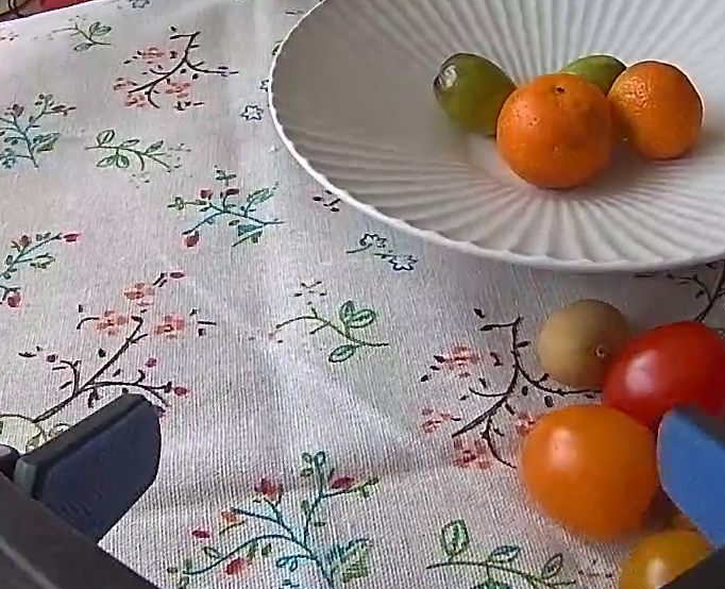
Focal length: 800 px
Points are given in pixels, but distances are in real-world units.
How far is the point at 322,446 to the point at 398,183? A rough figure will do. roughly 9 centimeters
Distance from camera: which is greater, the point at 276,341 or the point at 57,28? The point at 57,28.
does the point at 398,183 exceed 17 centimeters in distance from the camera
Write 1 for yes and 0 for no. 1
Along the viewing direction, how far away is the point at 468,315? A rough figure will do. Roughly 24 centimeters from the viewpoint.
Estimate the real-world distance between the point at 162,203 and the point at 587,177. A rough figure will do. Roughly 15 centimeters.
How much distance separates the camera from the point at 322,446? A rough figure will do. Around 21 centimeters.
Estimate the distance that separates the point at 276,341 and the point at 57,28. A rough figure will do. Best guess: 22 centimeters.
